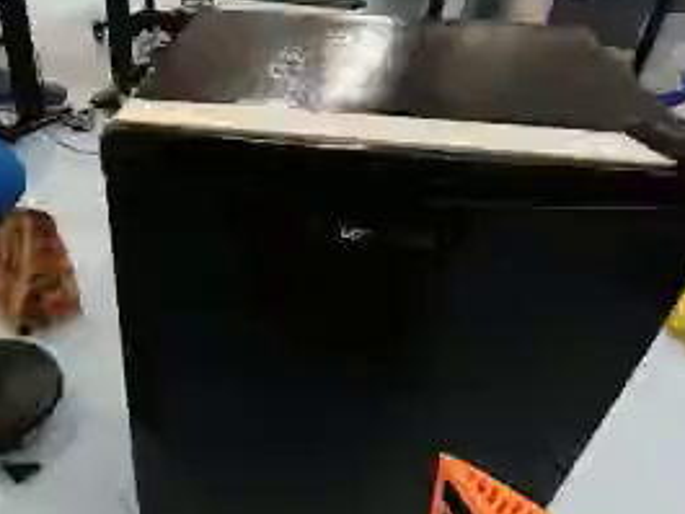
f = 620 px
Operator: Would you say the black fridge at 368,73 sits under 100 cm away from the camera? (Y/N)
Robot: Y
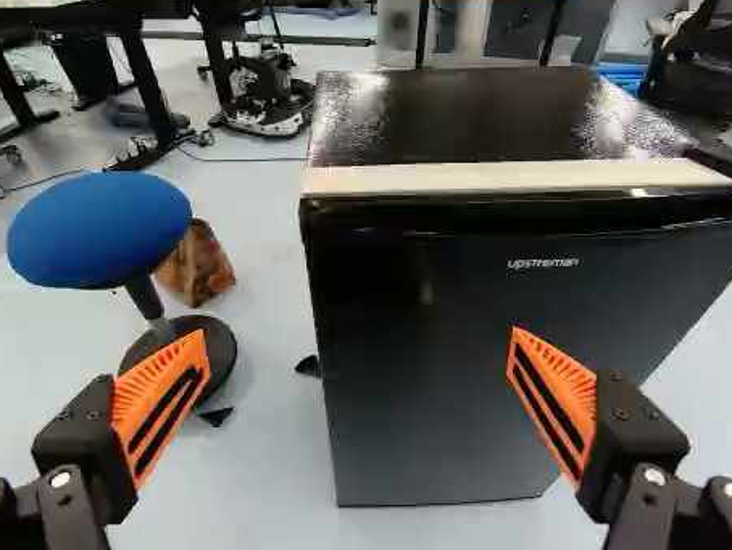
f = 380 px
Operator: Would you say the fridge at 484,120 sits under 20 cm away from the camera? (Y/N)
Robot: N
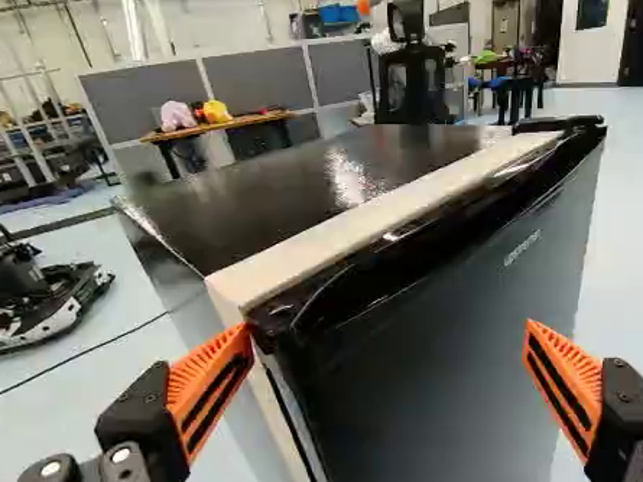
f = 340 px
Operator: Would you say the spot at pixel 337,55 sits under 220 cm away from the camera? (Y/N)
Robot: N
